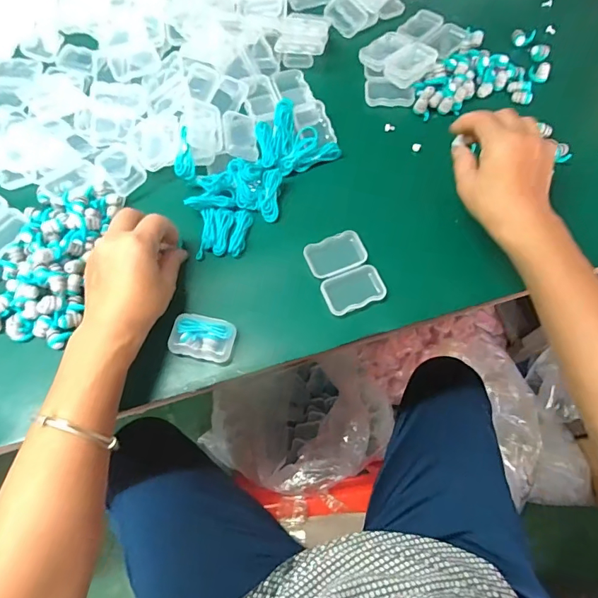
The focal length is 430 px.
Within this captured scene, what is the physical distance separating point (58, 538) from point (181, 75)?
1.448 ft

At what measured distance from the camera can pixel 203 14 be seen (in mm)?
524

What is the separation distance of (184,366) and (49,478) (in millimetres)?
131

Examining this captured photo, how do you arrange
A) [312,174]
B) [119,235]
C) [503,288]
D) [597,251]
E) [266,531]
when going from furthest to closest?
[597,251] > [266,531] > [312,174] > [503,288] > [119,235]

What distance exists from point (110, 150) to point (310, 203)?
8.49 inches

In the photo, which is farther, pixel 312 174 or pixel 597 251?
pixel 597 251

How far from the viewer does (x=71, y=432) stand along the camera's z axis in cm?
29.3

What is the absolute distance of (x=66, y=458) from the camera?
283 millimetres

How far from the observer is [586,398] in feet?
1.053

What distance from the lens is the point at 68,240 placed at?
407mm

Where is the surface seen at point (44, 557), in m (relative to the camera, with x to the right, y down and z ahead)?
(-0.154, 0.157, 0.259)

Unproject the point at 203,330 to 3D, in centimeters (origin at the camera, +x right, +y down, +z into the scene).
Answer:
(-8.4, 2.8, 38.0)

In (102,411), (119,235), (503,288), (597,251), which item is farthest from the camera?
(597,251)

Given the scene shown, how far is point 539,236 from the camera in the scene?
0.346 m

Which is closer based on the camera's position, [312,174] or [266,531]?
[312,174]

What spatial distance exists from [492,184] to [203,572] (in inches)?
20.25

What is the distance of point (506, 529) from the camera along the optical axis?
47.2 cm

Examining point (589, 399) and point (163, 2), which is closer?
point (589, 399)

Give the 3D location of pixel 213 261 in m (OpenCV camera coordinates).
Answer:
(-0.083, -0.036, 0.423)

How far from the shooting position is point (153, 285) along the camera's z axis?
13.69 inches

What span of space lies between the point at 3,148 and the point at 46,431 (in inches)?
13.04

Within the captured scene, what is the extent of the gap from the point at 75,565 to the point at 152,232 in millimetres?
241

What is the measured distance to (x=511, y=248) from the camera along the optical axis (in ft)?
1.182
